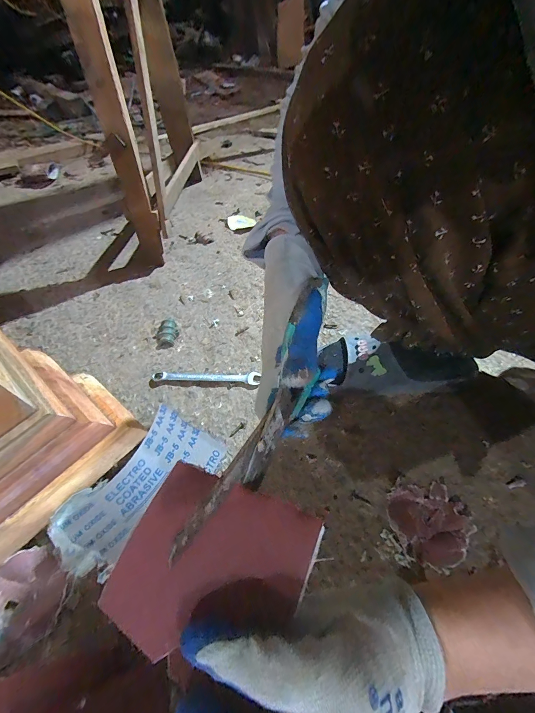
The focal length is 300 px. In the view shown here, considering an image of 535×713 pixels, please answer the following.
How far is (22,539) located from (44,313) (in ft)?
1.430

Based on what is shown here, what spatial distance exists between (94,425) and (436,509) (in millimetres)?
437

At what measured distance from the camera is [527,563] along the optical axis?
0.188 meters

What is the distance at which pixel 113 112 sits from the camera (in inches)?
22.70

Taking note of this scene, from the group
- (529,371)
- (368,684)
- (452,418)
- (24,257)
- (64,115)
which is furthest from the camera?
(64,115)

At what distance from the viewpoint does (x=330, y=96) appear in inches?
6.11

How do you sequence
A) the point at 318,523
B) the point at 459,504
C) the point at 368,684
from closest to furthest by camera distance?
the point at 368,684
the point at 318,523
the point at 459,504

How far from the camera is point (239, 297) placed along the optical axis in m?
0.641

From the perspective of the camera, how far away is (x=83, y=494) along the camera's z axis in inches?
14.42

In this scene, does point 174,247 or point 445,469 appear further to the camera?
point 174,247

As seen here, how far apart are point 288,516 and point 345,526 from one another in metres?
0.224

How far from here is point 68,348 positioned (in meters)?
0.543

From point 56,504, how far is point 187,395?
8.24 inches

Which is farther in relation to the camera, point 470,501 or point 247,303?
point 247,303

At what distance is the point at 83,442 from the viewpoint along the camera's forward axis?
368 millimetres

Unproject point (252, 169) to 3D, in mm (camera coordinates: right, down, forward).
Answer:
(-54, -698, 1122)

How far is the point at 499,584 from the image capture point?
0.190 meters

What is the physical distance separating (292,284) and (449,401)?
14.89 inches

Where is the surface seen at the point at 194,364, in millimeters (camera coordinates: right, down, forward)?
(-128, 14, 526)

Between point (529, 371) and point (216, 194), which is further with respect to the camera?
point (216, 194)

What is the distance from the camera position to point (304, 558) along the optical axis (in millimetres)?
174

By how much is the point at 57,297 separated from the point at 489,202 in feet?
2.429

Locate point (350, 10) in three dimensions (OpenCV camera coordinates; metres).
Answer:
(0.040, -0.167, 0.145)
